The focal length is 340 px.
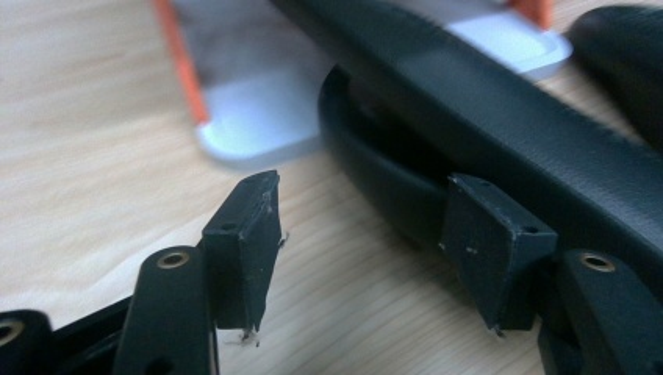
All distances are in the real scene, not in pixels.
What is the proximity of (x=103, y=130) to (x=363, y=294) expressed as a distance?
166mm

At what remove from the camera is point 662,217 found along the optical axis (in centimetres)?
8.0

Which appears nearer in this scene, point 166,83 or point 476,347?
point 476,347

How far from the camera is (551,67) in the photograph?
8.72 inches

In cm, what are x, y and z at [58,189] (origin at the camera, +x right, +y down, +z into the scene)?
(-13.3, 0.1, 16.4)

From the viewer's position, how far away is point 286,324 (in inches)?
5.19

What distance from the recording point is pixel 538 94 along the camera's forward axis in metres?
0.105

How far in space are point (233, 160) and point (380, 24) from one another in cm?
9.4

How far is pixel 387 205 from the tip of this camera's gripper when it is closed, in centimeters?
1.6

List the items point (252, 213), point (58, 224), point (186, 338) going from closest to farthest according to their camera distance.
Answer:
point (186, 338) → point (252, 213) → point (58, 224)

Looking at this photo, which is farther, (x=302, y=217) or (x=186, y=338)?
(x=302, y=217)

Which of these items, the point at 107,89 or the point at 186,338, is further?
the point at 107,89

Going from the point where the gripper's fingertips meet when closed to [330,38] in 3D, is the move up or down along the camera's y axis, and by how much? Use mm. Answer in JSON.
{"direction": "up", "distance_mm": 71}

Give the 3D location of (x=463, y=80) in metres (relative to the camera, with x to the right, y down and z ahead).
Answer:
(0.047, -0.039, 0.121)

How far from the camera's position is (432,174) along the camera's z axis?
0.111 meters

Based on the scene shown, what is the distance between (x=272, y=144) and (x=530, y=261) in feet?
0.434

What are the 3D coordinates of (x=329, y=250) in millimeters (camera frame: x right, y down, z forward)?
(-1, 28, 150)

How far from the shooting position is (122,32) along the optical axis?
24.6 cm

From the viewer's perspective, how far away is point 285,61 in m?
0.217

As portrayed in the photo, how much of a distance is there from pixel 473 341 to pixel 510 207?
0.074 m

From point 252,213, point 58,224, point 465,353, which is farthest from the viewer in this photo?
point 58,224

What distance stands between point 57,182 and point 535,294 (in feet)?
0.670

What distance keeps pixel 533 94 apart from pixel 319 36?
0.092 m

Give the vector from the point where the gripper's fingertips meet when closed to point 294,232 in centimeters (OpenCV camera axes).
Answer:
(-2.6, 1.3, 4.1)

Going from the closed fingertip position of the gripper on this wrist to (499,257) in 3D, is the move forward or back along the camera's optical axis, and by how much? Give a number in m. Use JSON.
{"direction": "back", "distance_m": 0.038}

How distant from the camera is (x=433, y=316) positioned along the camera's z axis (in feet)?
0.443

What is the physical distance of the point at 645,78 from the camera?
0.187 metres
